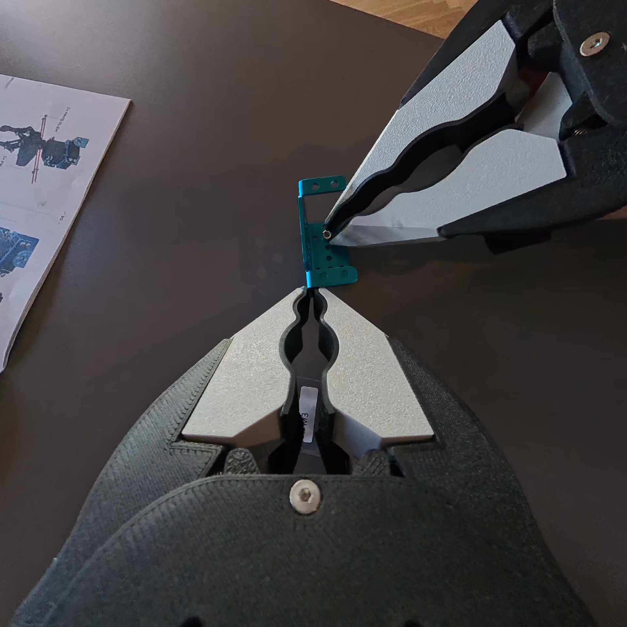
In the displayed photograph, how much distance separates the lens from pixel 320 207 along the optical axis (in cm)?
17.5

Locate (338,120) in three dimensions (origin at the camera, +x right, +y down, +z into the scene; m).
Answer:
(0.018, -0.137, 0.187)

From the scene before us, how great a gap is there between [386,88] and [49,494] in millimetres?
338

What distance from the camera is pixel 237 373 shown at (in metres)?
0.082

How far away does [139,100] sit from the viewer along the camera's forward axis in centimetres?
20.2

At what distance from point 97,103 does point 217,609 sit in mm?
305

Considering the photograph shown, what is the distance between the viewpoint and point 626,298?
152 millimetres

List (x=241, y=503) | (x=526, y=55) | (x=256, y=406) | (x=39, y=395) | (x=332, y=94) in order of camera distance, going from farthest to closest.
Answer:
(x=332, y=94) > (x=39, y=395) > (x=526, y=55) > (x=256, y=406) > (x=241, y=503)

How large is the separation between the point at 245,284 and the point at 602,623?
249mm

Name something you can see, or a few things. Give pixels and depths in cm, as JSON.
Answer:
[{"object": "small screw", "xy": [327, 234], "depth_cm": 16.1}, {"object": "white picture booklet", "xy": [51, 190], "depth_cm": 19.1}, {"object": "dark brown table", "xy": [203, 85], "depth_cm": 20.1}]

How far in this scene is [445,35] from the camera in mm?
1513

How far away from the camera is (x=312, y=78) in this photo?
0.641 feet

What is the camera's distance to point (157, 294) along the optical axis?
17.1 cm

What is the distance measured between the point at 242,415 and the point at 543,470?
165 millimetres

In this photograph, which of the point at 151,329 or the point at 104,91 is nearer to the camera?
the point at 151,329

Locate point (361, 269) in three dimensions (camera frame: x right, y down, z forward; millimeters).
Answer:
(31, -28, 166)

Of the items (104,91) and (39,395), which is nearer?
(39,395)

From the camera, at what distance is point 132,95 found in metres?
0.203
